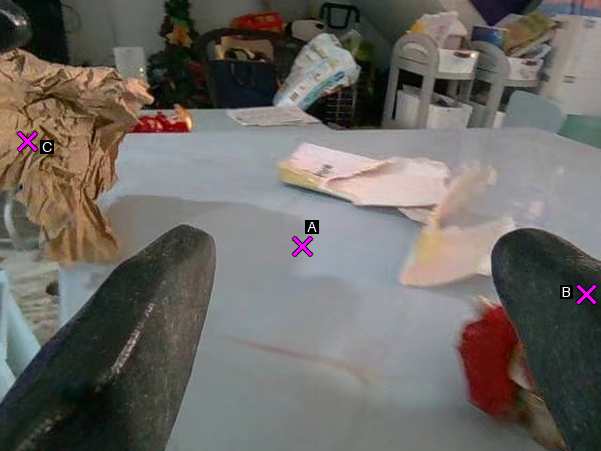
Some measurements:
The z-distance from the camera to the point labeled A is 12 in.
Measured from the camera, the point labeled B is 3 in away.
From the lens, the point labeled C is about 8 in away.
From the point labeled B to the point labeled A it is 9 in.
